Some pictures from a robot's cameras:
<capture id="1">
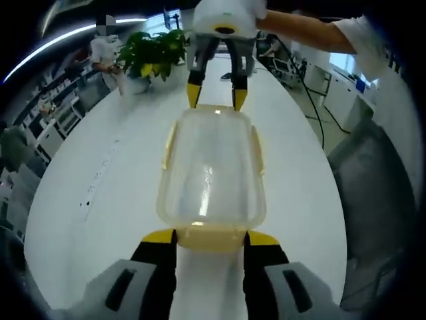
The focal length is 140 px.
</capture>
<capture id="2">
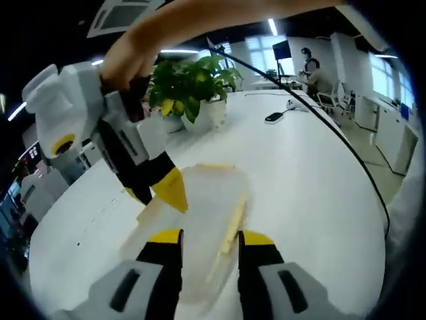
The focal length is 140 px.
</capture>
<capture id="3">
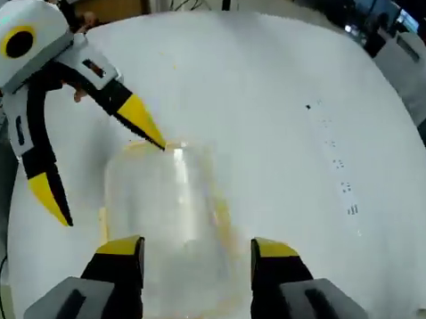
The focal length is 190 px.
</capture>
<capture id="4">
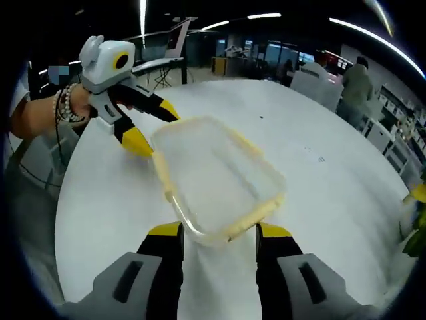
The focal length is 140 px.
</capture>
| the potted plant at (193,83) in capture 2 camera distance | 40 centimeters |
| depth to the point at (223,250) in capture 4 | 14 centimeters |
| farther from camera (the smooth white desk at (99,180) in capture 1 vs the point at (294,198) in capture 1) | the smooth white desk at (99,180) in capture 1 |
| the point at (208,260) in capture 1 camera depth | 18 centimeters |
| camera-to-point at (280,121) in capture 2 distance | 48 centimeters |
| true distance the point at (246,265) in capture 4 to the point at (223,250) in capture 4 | 3 centimeters |
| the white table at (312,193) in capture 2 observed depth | 19 centimeters |
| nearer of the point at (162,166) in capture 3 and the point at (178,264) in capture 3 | the point at (178,264) in capture 3 |
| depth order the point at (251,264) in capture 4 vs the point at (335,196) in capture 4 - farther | the point at (335,196) in capture 4 |
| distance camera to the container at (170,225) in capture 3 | 22 centimeters |
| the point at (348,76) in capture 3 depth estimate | 42 centimeters |
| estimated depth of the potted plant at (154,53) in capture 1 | 37 centimeters |
